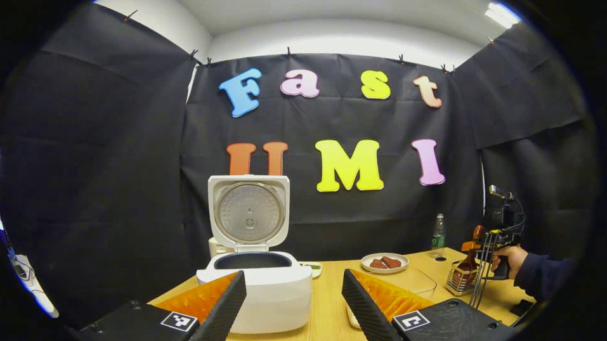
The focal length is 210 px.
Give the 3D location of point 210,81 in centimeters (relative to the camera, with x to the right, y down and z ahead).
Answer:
(-56.9, -64.2, 105.6)

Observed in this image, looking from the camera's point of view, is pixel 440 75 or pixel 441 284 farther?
pixel 440 75

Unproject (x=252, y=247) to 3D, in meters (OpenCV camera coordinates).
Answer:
(-0.146, 0.249, 0.528)

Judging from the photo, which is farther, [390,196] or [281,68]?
[281,68]

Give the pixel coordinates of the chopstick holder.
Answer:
[458,277]

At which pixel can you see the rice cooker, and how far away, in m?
(254, 283), 0.266 m

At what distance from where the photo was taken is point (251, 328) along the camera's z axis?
0.828 feet

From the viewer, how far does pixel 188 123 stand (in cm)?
99.3

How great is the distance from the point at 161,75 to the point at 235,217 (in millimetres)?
1016

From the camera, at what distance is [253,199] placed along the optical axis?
535mm

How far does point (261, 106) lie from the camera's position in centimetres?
103.8

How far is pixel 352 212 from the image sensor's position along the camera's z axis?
914 mm

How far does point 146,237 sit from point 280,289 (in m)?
0.784

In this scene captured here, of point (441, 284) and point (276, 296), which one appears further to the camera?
point (441, 284)

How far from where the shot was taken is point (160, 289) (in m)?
0.617

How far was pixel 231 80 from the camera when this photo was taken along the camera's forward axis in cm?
106.6

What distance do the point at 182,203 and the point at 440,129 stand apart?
57.84 inches

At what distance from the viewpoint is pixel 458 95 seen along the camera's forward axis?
0.952m

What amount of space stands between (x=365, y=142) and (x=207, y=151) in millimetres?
813
